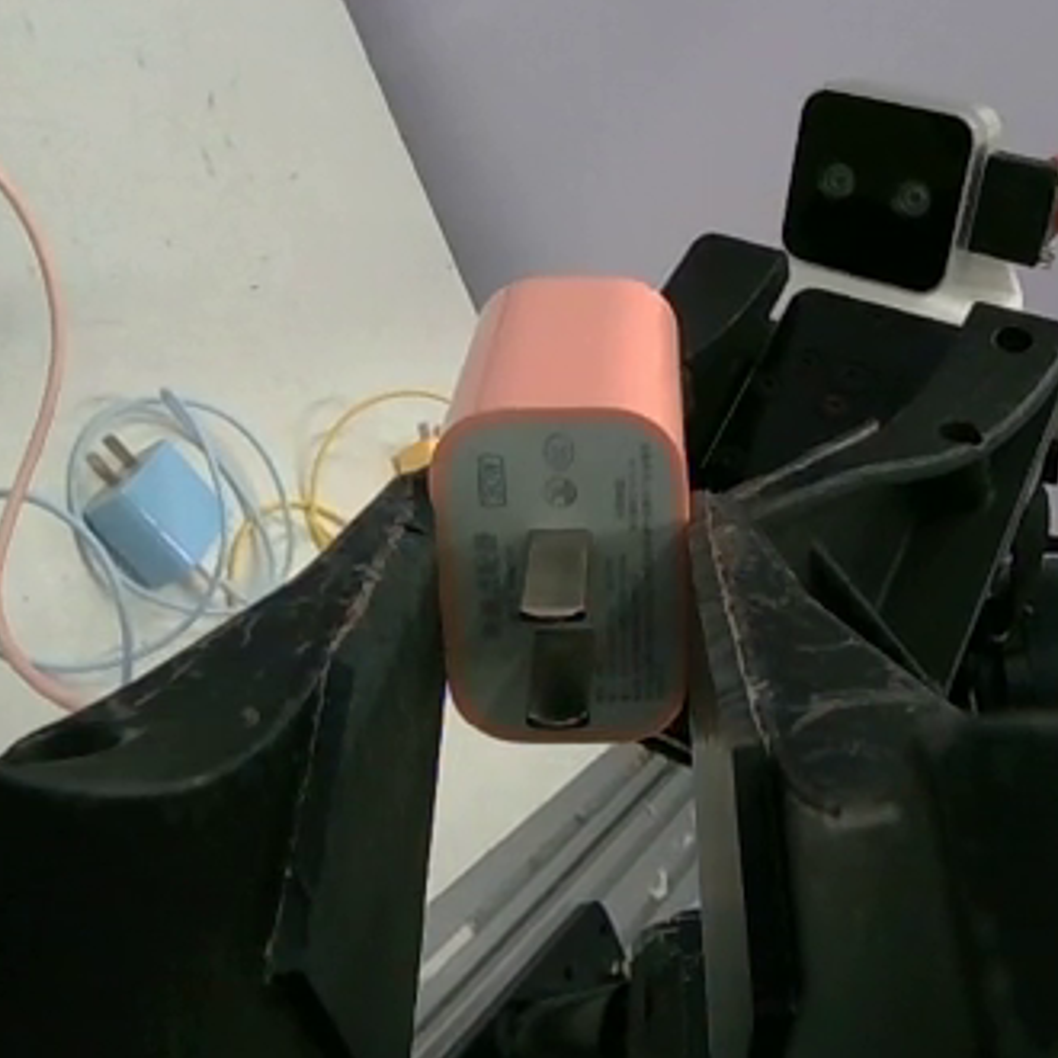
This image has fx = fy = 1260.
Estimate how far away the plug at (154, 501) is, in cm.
49.0
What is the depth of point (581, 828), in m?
0.67
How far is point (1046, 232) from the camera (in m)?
0.28
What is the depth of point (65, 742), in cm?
7.5
